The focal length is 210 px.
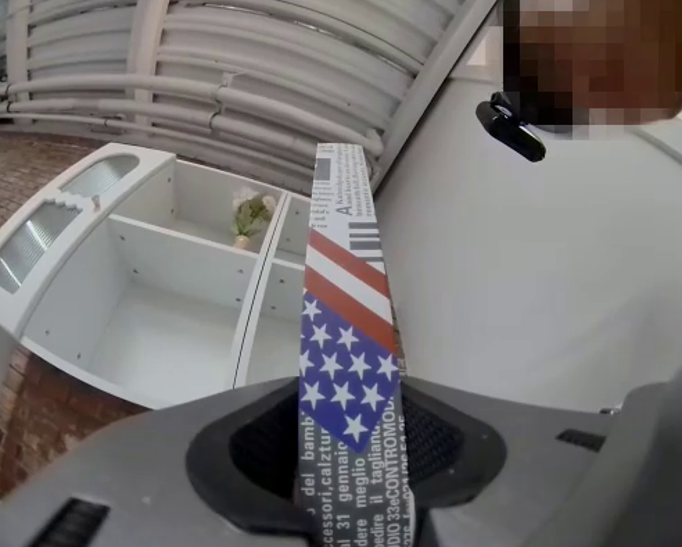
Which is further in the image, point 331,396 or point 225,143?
point 225,143

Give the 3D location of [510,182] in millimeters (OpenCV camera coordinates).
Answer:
(603, -322, 583)

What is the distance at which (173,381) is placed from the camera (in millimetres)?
394

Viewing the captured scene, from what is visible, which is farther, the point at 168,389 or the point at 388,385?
the point at 168,389

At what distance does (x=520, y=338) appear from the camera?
46.2cm

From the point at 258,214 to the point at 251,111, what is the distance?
2.761 ft

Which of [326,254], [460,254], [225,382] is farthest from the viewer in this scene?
[460,254]

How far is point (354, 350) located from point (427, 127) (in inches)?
62.66

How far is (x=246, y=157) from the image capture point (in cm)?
115.9

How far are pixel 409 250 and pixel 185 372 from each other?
1.048m

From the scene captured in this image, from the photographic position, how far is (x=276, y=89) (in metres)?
1.107

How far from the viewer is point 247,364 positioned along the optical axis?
11.66 inches

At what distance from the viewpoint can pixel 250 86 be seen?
1.071 metres

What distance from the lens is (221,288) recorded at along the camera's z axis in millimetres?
507

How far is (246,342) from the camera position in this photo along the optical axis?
32.0cm

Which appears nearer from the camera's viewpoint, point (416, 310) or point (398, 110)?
point (416, 310)

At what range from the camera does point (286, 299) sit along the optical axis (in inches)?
21.82

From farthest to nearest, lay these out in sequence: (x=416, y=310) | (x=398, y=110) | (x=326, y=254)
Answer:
(x=398, y=110), (x=416, y=310), (x=326, y=254)

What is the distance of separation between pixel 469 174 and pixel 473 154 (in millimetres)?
106

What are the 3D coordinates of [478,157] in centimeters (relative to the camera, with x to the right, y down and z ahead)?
(59.9, -50.4, 73.8)

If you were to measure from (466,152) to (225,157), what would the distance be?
1376 mm

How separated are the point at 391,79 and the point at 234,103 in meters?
1.040

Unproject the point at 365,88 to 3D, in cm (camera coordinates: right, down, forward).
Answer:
(16.0, -127.1, 114.4)
